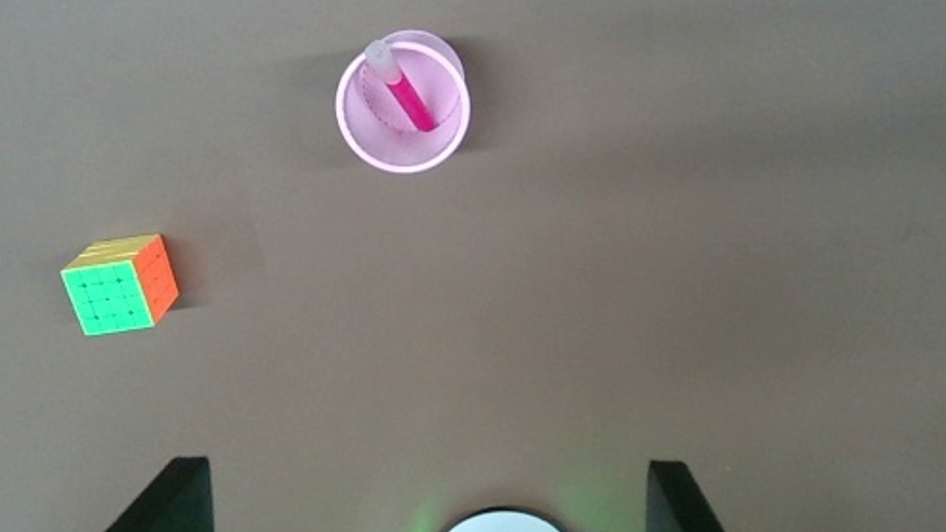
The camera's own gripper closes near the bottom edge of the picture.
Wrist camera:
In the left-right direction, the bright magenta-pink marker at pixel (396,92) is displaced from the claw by 1.8 in to the left.
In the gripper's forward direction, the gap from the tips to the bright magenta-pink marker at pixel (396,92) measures 14.6 in.
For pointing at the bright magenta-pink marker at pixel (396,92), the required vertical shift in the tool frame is up.
